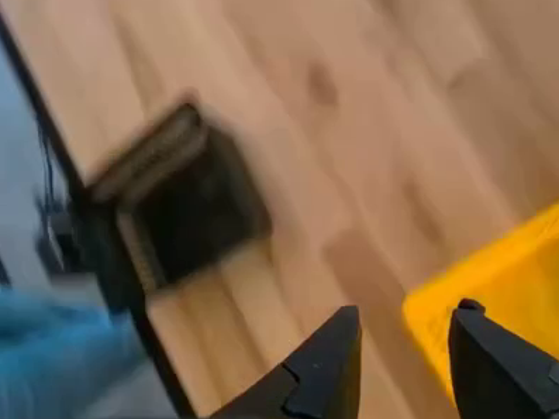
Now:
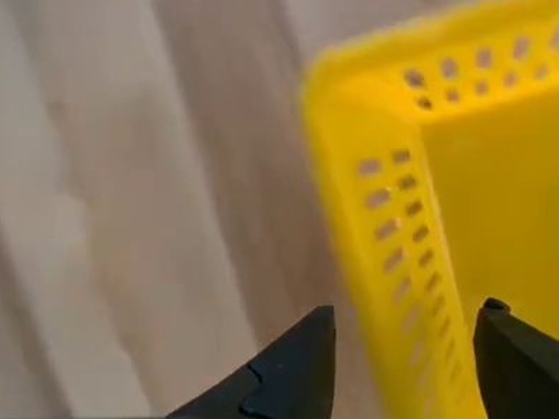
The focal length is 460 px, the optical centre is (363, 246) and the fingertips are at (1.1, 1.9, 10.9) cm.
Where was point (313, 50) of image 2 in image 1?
[409, 289]
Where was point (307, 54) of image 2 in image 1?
[404, 288]
